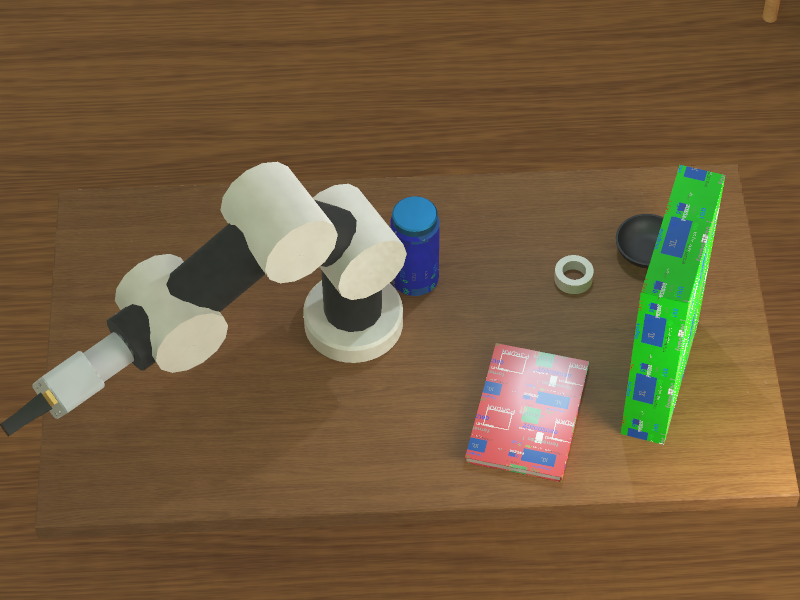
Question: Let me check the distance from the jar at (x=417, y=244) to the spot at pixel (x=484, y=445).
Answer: 0.9 feet.

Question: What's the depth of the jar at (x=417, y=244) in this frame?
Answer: 8.7 feet.

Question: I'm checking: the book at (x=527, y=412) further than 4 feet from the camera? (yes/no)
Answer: Yes.

